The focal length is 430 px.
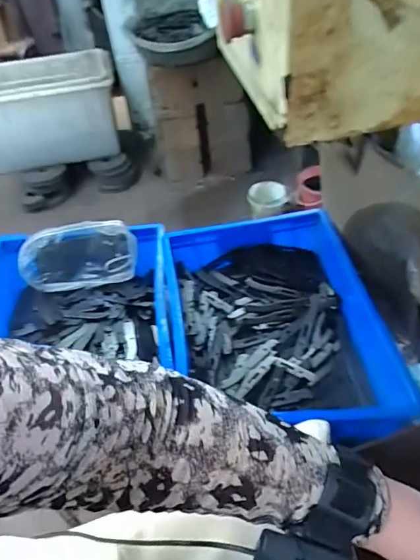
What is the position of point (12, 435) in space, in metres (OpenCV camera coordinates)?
(-0.088, 0.070, 0.193)

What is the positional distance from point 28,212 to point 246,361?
1951 mm

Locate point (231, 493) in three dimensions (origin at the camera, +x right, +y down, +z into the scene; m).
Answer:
(0.013, 0.136, 0.266)

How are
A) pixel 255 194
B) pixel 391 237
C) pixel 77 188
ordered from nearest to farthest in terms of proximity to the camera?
pixel 391 237 → pixel 255 194 → pixel 77 188

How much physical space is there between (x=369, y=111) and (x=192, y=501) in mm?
381

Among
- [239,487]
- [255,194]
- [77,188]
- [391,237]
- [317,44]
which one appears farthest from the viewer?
[77,188]

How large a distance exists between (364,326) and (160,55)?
5.531 feet

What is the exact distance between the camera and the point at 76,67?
1.922m

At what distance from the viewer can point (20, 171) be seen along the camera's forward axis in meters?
2.257

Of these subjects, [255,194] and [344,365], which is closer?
[344,365]

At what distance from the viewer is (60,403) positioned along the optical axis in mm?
214

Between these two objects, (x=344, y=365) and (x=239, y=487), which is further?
(x=344, y=365)

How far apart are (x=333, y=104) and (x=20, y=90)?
1941mm

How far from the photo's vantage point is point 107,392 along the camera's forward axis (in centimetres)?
23.9

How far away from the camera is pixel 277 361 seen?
0.663 meters

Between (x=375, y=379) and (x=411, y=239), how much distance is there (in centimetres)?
21.6

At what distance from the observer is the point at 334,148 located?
2.062 ft

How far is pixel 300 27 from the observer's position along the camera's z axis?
0.365m

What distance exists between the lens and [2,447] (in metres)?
0.190

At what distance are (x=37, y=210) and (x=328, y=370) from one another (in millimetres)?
1989

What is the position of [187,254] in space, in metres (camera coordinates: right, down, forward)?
(-0.041, -0.044, 0.828)

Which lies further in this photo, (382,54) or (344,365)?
(344,365)

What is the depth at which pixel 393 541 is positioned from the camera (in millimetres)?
272
